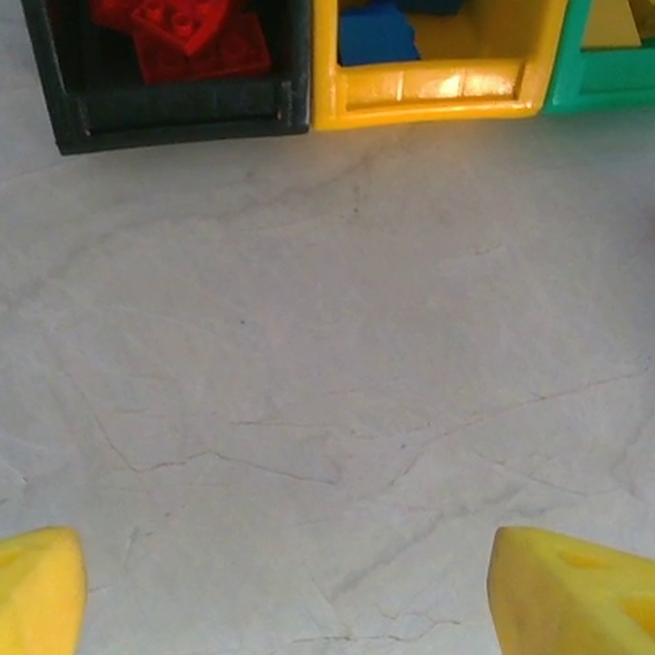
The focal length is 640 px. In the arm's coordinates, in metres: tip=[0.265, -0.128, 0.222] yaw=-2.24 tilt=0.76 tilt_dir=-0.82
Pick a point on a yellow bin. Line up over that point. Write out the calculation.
Yellow bin: pixel (498, 83)
Spot straight below the gripper: (225, 529)
Offset right in the picture ≈ 0.128 m
Offset up in the picture ≈ 0.209 m
Picture right, in the arm's axes = (cos(yaw), sin(yaw)) = (cos(-2.24), sin(-2.24)) = (-0.620, -0.784)
Picture up, in the arm's axes = (-sin(yaw), cos(yaw)) = (0.784, -0.620)
Move = offset right × picture right + offset up × picture up = 0.128 × (-0.620, -0.784) + 0.209 × (0.784, -0.620) = (0.084, -0.230) m
Target = tip + move = (0.265, -0.128) + (0.084, -0.230) = (0.349, -0.358) m
Distance to move = √(0.084² + (-0.230)²) = 0.245 m
Lined up before the move (within 0.02 m)? 0.245 ≥ 0.02, so no
